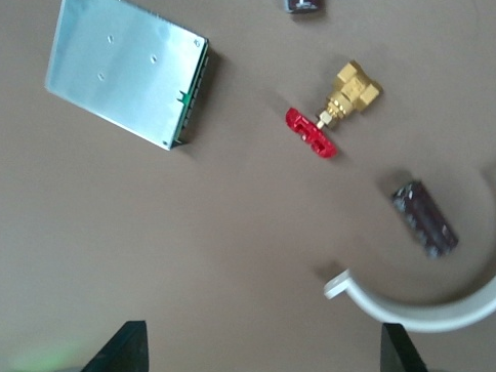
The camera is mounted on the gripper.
In the end effector frame, what up/down move lines me up with the grey metal box at pixel 127,60? Roughly is fine.
Estimate: 0.16 m up.
How much do the fingers need to go left or right to get in line with the grey metal box at pixel 127,60? Roughly is fine.
That's 0.12 m left.
Along the gripper's pointing direction, how far is the fingertip plane from the grey metal box at pixel 127,60? Roughly is fine.
Around 0.18 m forward.
How much space is there between your fingertips and the white curved bracket at pixel 491,295? Roughly is fine.
Looks like 0.25 m.
